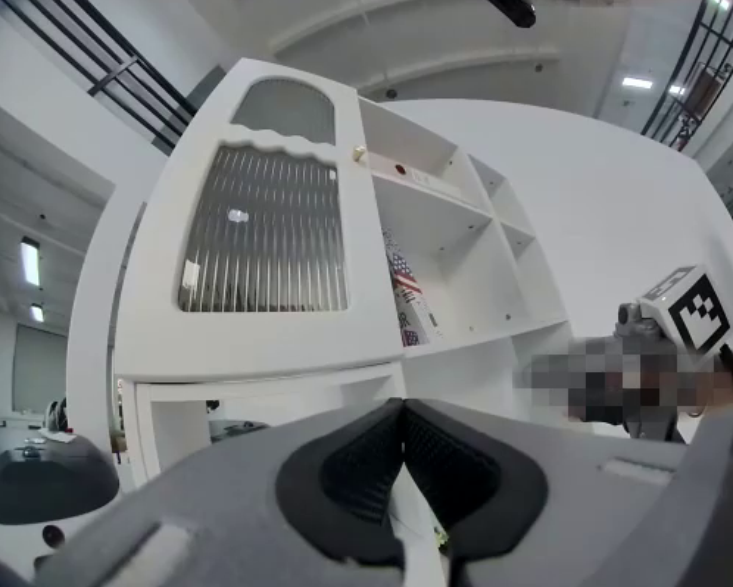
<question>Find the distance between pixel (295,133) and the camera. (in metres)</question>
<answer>Around 0.321 m</answer>
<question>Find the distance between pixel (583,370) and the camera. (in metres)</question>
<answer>Around 0.124 m</answer>
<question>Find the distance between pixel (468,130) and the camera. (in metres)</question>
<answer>Around 1.189 m</answer>
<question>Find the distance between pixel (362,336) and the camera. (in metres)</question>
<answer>Around 0.245 m</answer>
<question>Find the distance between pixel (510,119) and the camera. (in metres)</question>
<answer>Around 1.135 m</answer>
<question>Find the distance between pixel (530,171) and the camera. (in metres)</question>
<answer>Around 0.909 m</answer>
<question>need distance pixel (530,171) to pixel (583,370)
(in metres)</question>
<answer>Around 1.276 m</answer>
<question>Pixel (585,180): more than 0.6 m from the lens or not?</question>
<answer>Yes</answer>
